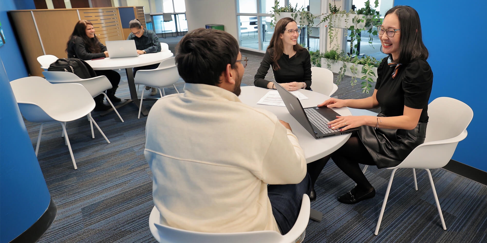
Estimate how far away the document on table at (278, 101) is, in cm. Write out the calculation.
Opposite edges: (261, 98), (307, 98)
Physical span ≈ 32.9 cm
Apparent span = 307 − 261 = 46 px
Focal length ≈ 280 px
Distance = focal length × physical span / apparent span = 280 × 32.9 / 46 = 200.3 cm
